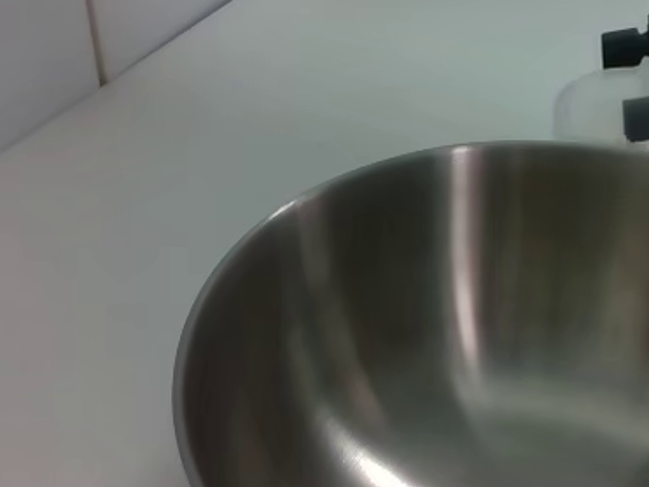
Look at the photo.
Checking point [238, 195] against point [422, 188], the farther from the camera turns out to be point [238, 195].
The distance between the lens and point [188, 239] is four hundred eighty-eight millimetres.
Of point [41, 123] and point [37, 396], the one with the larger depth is point [41, 123].
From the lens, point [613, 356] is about three hundred ninety-three millimetres away.
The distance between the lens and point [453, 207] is three hundred eighty-nine millimetres.
